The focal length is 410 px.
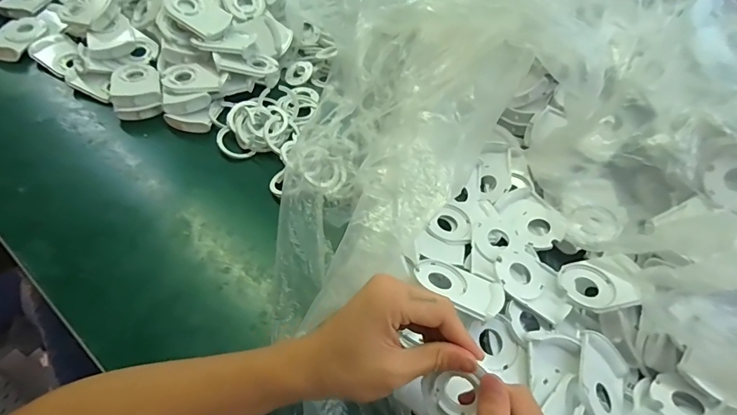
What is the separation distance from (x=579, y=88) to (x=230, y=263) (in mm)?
418

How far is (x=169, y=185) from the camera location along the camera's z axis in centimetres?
47.5

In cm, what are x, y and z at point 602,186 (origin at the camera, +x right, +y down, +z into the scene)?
(27.1, -2.5, 47.5)

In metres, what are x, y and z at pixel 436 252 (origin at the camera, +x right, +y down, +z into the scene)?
(0.071, 0.047, 0.429)

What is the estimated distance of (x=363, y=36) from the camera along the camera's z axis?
0.451 metres

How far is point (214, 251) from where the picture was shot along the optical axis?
1.406 ft

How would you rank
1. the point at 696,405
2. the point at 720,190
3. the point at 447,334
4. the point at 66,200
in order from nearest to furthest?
the point at 447,334 → the point at 696,405 → the point at 720,190 → the point at 66,200

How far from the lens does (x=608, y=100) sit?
461 millimetres

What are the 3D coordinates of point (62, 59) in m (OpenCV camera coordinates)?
(-0.427, -0.206, 0.571)

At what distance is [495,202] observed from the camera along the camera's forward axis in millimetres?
488

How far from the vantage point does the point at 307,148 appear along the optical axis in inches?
18.35

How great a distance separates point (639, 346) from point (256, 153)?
46.8 centimetres

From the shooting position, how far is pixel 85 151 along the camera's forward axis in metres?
0.493

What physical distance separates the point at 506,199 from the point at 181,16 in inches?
18.95

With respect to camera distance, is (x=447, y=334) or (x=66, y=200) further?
(x=66, y=200)

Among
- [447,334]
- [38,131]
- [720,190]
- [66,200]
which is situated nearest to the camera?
[447,334]

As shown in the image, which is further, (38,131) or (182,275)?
(38,131)

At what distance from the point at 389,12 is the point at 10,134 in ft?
1.549

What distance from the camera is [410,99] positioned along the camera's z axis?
461mm

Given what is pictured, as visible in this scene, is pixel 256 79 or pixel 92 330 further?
pixel 256 79

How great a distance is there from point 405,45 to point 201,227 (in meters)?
0.305

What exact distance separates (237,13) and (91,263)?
391 mm

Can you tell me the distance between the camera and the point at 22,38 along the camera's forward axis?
598 mm
